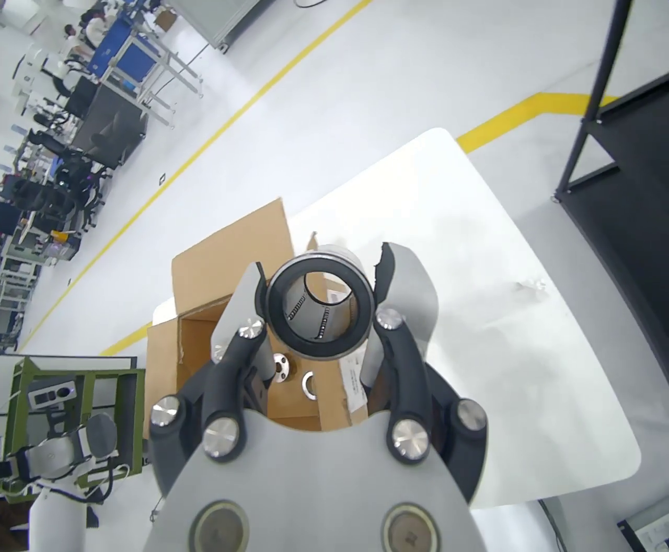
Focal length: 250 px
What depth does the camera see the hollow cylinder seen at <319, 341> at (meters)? About 0.116 meters.
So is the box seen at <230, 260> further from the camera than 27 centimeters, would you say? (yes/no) Yes.
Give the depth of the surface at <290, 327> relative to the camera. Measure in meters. About 0.115 meters.
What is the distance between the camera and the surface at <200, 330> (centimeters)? About 51.6 centimeters.
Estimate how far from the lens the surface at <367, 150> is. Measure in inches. About 53.7 inches.
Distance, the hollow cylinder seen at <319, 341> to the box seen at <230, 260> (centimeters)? About 35.2 centimeters.
